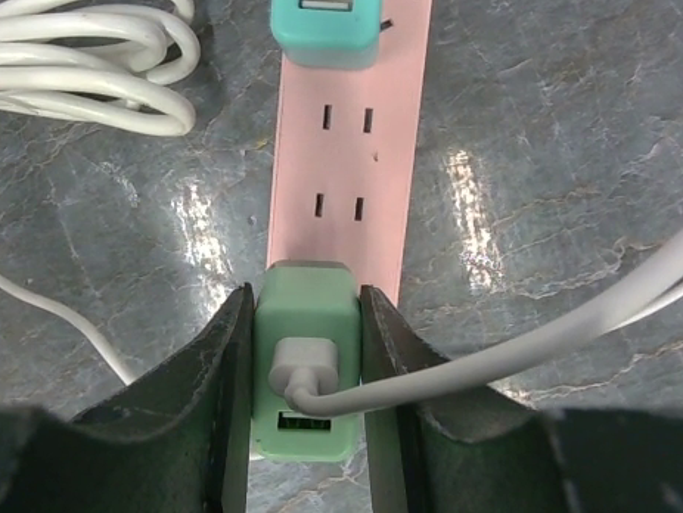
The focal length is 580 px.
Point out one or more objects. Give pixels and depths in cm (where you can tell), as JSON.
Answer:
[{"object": "long pink plastic power strip", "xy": [347, 162], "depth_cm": 18.0}, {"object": "thin white cable", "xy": [556, 347]}, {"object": "bundled white round cord", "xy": [25, 52]}, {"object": "pale green block-shaped plug", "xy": [314, 295], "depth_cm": 13.6}]

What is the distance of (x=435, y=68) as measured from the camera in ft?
0.655

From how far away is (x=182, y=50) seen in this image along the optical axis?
0.201m

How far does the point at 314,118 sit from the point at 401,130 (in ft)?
0.089

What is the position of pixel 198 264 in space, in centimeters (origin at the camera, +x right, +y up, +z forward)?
(-5.4, -0.3, 21.8)

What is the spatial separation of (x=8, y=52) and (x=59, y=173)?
0.052 metres

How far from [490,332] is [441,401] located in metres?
0.144

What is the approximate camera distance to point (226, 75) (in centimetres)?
20.3

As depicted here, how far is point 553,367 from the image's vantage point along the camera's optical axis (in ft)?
0.727

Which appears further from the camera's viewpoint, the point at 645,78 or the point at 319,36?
the point at 645,78

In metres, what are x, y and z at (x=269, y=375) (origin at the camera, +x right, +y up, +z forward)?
(-0.016, -0.026, 0.129)

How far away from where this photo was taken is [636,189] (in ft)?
0.677

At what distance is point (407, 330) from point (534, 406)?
0.434 feet

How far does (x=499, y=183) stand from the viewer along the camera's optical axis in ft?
0.681

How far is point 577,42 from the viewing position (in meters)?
0.196

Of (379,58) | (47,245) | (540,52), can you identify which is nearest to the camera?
(379,58)

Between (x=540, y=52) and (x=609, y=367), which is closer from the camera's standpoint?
(x=540, y=52)

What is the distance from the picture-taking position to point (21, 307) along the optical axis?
0.735 feet
